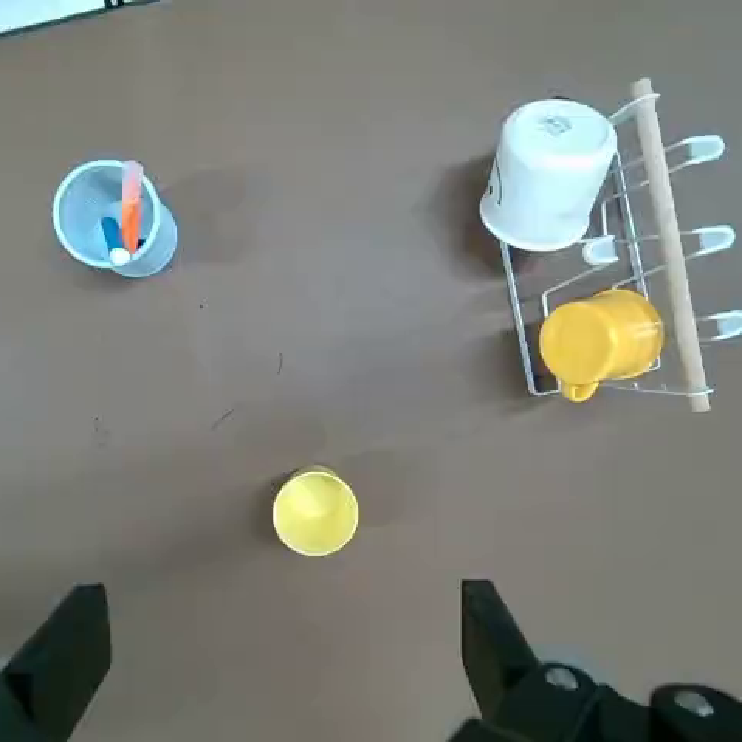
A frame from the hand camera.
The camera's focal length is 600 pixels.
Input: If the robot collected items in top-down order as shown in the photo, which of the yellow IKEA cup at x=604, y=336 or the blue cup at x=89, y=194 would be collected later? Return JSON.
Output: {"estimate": "the yellow IKEA cup"}
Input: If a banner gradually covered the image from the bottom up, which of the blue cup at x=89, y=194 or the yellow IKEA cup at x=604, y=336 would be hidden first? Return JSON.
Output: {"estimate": "the yellow IKEA cup"}
